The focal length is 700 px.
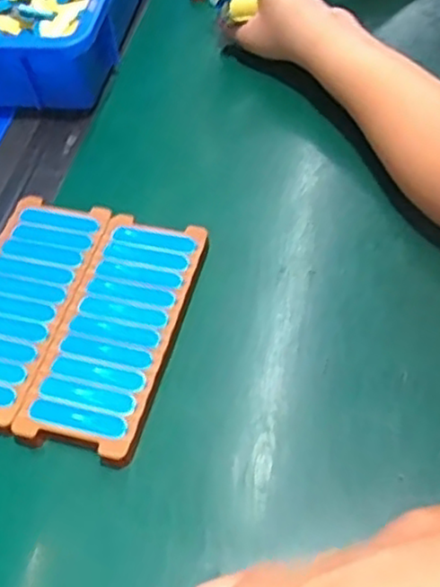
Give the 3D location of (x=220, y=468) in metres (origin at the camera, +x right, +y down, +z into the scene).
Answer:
(0.000, 0.102, 0.407)

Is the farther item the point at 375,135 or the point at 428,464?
the point at 375,135

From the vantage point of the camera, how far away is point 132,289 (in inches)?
18.18

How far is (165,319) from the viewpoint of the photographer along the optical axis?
44.6cm

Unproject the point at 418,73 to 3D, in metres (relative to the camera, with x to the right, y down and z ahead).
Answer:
(0.145, -0.160, 0.508)

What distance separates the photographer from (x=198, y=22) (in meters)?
0.677

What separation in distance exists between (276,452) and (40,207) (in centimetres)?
24.7

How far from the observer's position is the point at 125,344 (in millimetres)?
438

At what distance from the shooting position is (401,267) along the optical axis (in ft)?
1.545

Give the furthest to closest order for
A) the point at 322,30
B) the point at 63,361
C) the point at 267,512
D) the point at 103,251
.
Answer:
the point at 322,30 > the point at 103,251 > the point at 63,361 > the point at 267,512

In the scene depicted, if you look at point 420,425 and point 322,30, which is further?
point 322,30

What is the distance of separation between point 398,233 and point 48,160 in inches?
11.06

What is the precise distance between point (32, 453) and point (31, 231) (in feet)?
0.538

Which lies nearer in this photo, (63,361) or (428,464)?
(428,464)

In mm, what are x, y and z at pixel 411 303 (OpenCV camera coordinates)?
(125, 7, 456)

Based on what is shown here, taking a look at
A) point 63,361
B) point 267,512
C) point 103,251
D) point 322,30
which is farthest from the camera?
point 322,30

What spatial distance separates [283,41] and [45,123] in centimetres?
20.8

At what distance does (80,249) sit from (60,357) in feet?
0.283

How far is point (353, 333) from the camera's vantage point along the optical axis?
0.446 metres

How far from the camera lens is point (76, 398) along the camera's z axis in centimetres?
42.0

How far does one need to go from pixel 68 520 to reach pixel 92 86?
1.184 feet

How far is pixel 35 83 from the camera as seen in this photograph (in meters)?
0.561

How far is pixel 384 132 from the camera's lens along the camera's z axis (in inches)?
19.84
